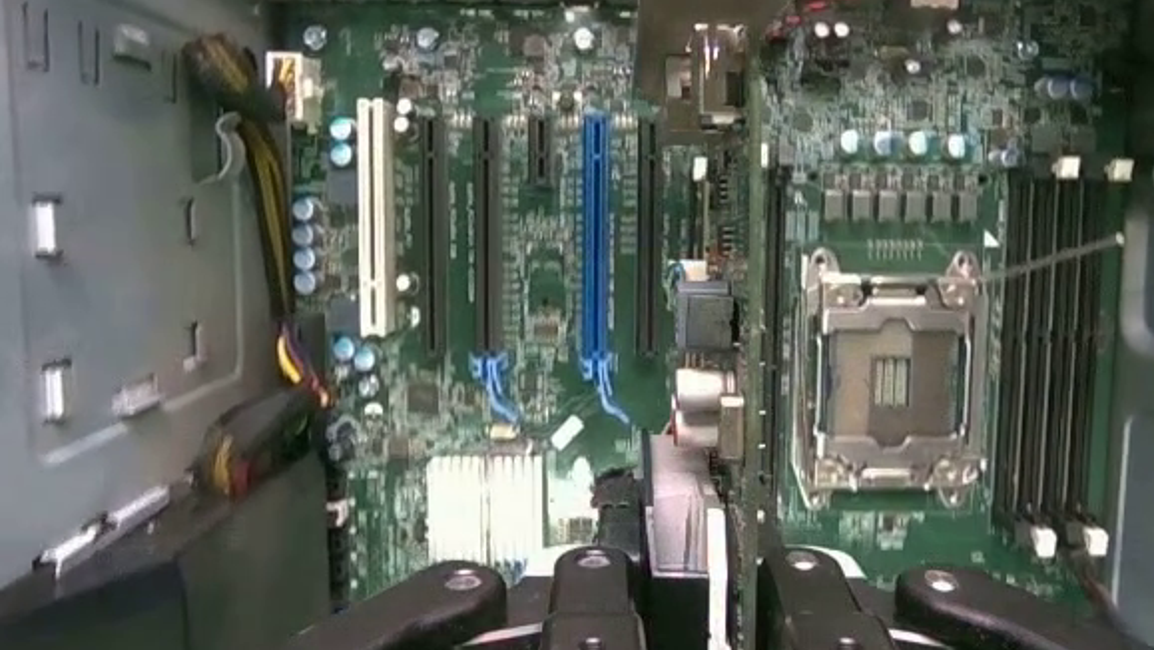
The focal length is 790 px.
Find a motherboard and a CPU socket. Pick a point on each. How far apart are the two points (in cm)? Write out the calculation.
Motherboard: at (529, 262), depth ≈ 29.9 cm
CPU socket: at (887, 347), depth ≈ 30.3 cm
Difference in the image plane ≈ 14.2 cm
Depth difference = 30.3 - 29.9 = 0.4 cm
Total distance = sqrt(difference in the image plane^2 + depth difference^2) = sqrt(14.2^2 + 0.4^2) = 14.2 cm
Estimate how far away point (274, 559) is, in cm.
24.3
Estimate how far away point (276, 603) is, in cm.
24.3
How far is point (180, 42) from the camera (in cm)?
23.2
